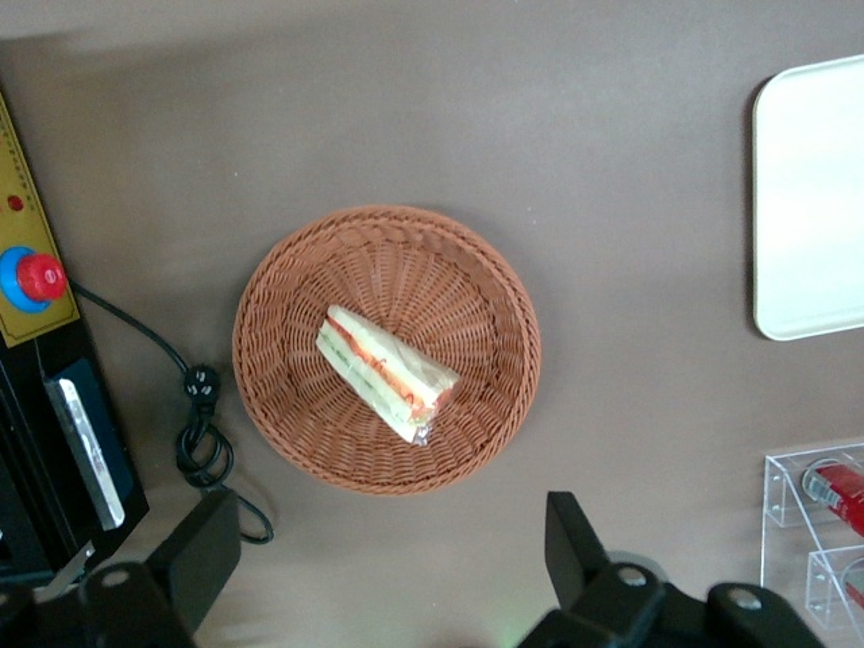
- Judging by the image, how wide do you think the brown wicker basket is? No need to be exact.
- I'd put it at 291 millimeters.
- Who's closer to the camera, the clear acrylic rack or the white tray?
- Closer: the white tray
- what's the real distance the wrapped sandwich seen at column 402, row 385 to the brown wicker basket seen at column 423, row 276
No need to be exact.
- Estimated: 123 millimeters.
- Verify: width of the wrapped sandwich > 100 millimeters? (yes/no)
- no
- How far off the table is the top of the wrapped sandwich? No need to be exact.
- Its top is 130 millimeters up.
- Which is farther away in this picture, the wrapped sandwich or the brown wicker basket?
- The brown wicker basket, it's more distant.
